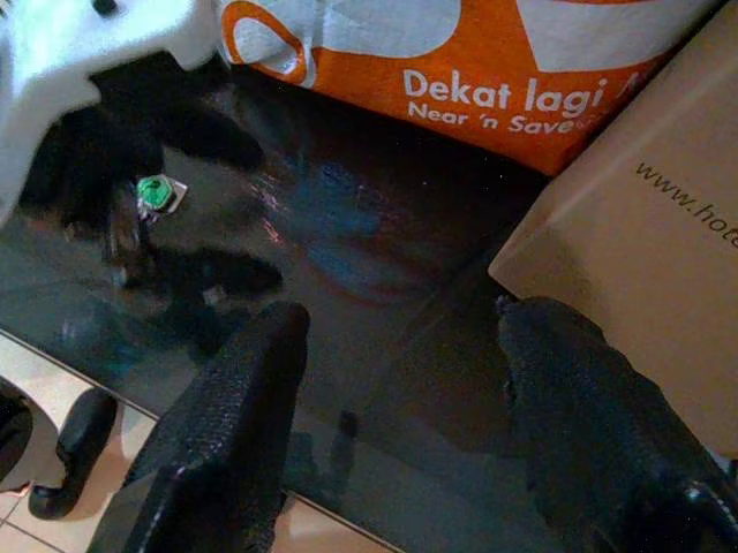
How long would a straight line from pixel (128, 244) to the orange bag at pixel (484, 69) be? Give it in mm. Leave out the unit.
Answer:
211
How long would a straight line from pixel (594, 392) to pixel (262, 408) be? Give it in mm. Leave out the unit.
Answer:
49
How long would a straight line from pixel (432, 351) to pixel (464, 115) be? Give it in mm. Leave out the unit.
Answer:
134
